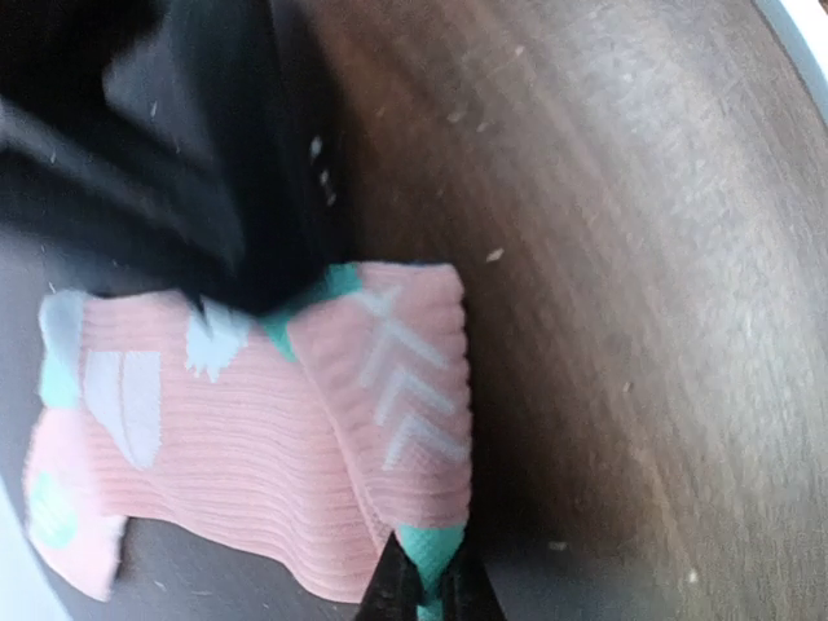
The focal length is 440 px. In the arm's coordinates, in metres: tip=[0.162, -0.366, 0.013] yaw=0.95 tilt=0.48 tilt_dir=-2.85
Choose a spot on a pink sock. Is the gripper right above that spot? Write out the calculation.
Pink sock: at (303, 446)
Where the gripper would land: (438, 538)
Error right in the picture ≈ -0.032 m
Error up in the picture ≈ 0.021 m
Picture right, in the arm's axes = (cos(yaw), sin(yaw)) = (cos(0.95), sin(0.95)) = (0.582, 0.813)
Picture up, in the arm's axes = (-sin(yaw), cos(yaw)) = (-0.813, 0.582)
Move = error right * picture right + error up * picture up = -0.032 * (0.582, 0.813) + 0.021 * (-0.813, 0.582) = (-0.036, -0.014) m
Goal = tip + move = (0.162, -0.366) + (-0.036, -0.014) = (0.126, -0.380) m
Distance to move = sqrt((-0.036)^2 + (-0.014)^2) = 0.039 m
Lined up (within 0.02 m)? 0.039 >= 0.02, so no
